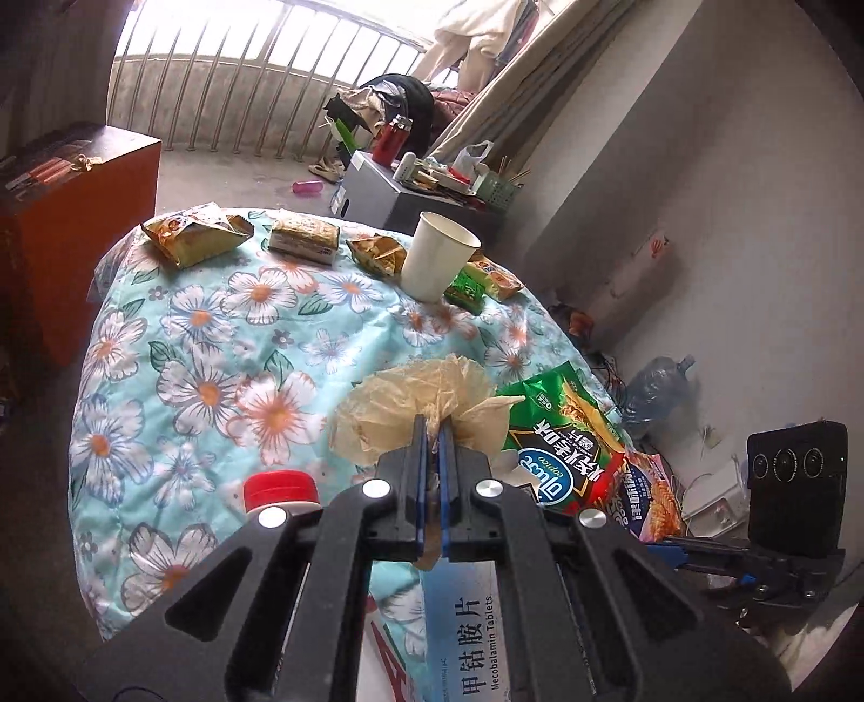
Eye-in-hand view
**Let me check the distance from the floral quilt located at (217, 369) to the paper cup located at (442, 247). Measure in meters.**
0.235 m

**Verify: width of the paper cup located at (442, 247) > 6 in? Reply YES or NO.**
NO

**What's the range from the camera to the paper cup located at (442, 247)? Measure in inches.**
12.8 in

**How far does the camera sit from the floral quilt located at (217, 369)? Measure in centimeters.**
19.4 cm

